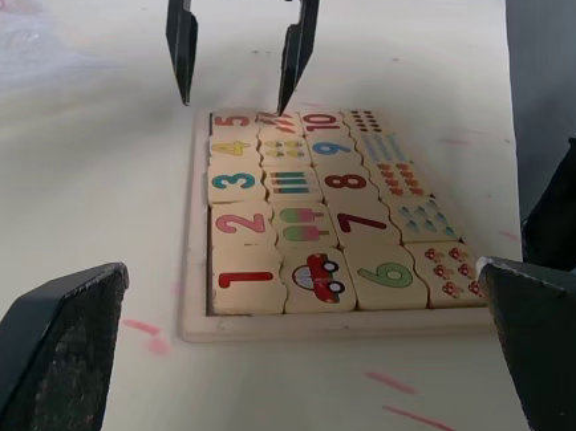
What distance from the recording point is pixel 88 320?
0.078 m

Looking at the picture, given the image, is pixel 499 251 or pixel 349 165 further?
pixel 349 165

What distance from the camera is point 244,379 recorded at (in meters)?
0.172

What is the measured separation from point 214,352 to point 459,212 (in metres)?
0.147

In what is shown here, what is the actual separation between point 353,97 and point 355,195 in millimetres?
145

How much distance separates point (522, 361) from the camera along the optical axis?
0.295 feet

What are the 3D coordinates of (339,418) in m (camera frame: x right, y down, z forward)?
(0.016, 0.063, 0.163)

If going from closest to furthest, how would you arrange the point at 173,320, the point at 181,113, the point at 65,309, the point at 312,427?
1. the point at 65,309
2. the point at 312,427
3. the point at 173,320
4. the point at 181,113

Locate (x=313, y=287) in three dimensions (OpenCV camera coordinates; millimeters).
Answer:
(10, 28, 206)

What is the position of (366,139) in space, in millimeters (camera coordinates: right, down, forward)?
(46, -45, 317)

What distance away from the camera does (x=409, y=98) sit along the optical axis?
1.276ft

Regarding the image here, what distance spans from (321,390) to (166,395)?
0.050 m

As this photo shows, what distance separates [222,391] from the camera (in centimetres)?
16.7

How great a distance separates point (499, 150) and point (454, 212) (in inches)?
3.57

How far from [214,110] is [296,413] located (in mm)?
233

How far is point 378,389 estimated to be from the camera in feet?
0.569

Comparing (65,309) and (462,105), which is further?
(462,105)

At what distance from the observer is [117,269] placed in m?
0.093

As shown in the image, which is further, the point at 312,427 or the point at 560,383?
the point at 312,427

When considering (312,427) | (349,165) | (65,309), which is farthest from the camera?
(349,165)

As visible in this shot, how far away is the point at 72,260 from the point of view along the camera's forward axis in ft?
0.696

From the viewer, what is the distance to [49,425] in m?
0.063

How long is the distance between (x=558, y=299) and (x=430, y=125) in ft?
0.939
